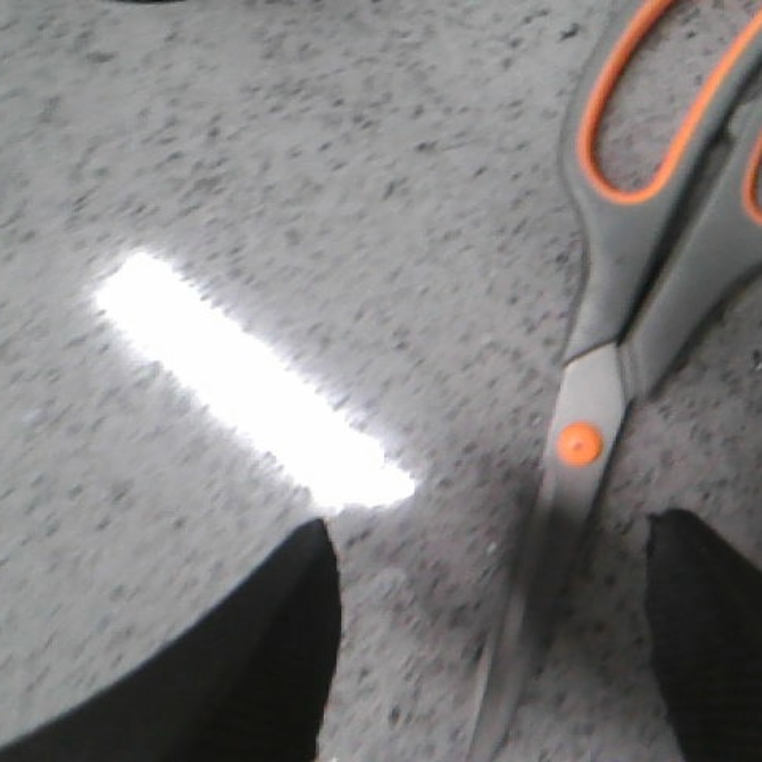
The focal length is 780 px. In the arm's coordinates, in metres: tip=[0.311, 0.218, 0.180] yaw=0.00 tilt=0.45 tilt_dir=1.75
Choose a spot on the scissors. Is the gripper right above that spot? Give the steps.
Scissors: at (653, 286)
Spot straight below the gripper: (524, 523)
Offset right in the picture ~ 0.032 m
Offset up in the picture ~ 0.053 m
Picture right, in the arm's axes = (cos(yaw), sin(yaw)) = (cos(0.00), sin(0.00)) = (1.000, 0.000)
Picture up, in the arm's axes = (-sin(yaw), cos(yaw)) = (0.000, 1.000)
Move = offset right * picture right + offset up * picture up = 0.032 * (1.000, 0.000) + 0.053 * (0.000, 1.000) = (0.032, 0.053) m
Goal = tip + move = (0.311, 0.218) + (0.032, 0.053) = (0.343, 0.271) m
Length of the move = sqrt(0.032**2 + 0.053**2) = 0.062 m
Lined up (within 0.02 m)? 0.062 >= 0.02, so no
